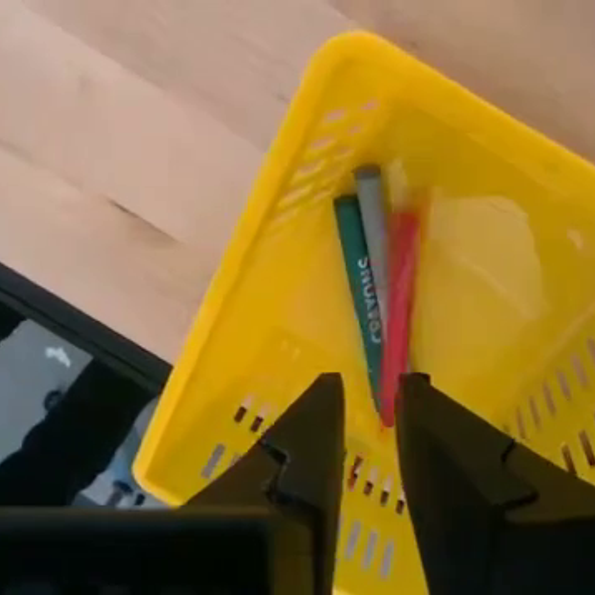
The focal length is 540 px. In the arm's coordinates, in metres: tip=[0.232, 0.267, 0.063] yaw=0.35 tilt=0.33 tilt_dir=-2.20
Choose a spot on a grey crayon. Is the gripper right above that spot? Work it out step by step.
Grey crayon: at (369, 177)
Where the gripper would land: (420, 251)
Gap right in the picture: about -0.016 m
Gap up in the picture: about 0.023 m
Picture right, in the arm's axes = (cos(yaw), sin(yaw)) = (cos(0.35), sin(0.35)) = (0.939, 0.343)
Picture up, in the arm's axes = (-sin(yaw), cos(yaw)) = (-0.343, 0.939)
Move = gap right * picture right + gap up * picture up = -0.016 * (0.939, 0.343) + 0.023 * (-0.343, 0.939) = (-0.023, 0.016) m
New position = tip + move = (0.232, 0.267) + (-0.023, 0.016) = (0.209, 0.283) m
Distance to move = sqrt((-0.023)^2 + 0.016^2) = 0.028 m
Lined up (within 0.02 m)? 0.028 >= 0.02, so no
